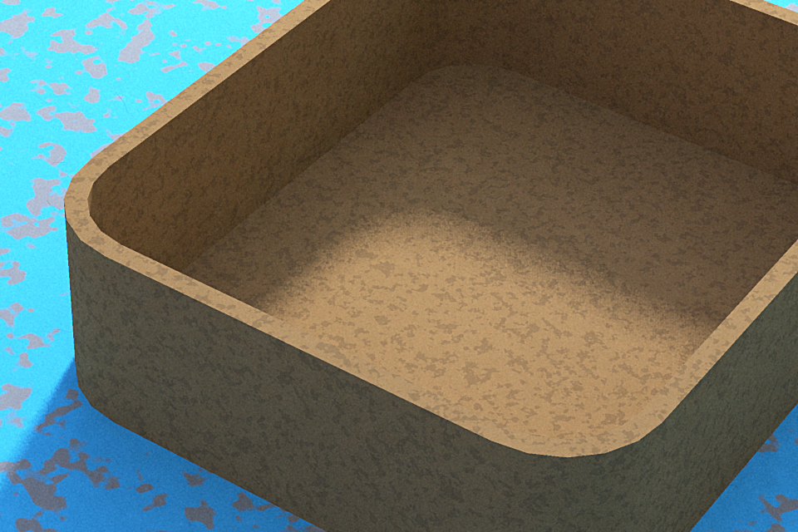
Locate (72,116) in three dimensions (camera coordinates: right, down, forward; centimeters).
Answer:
(-12.2, -5.6, 92.5)

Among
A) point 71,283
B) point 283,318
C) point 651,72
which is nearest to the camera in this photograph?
point 71,283

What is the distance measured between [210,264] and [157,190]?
0.05m

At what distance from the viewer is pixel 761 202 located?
892 millimetres

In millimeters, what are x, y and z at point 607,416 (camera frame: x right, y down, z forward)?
(67, 49, 800)

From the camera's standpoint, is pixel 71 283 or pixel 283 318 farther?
pixel 283 318

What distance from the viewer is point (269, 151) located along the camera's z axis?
2.858 ft

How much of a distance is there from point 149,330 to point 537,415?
0.430 ft

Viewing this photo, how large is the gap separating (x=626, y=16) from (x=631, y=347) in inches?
5.59

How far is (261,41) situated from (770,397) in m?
0.21

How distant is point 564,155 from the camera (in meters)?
0.91

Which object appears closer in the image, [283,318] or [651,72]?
[283,318]

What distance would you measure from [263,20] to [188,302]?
0.26 meters

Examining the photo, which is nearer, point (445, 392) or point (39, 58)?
point (445, 392)

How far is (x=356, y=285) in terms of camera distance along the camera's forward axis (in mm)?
848

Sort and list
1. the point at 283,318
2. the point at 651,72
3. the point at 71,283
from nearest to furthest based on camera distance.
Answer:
the point at 71,283 < the point at 283,318 < the point at 651,72

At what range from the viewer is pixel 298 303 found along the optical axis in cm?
83.9

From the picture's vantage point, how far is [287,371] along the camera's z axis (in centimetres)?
73.0

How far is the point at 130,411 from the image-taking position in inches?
30.97

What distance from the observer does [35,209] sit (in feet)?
2.89

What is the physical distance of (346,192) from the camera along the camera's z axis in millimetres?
889

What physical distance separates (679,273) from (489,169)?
8.7 centimetres

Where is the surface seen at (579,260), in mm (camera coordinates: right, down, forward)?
(63, -2, 862)
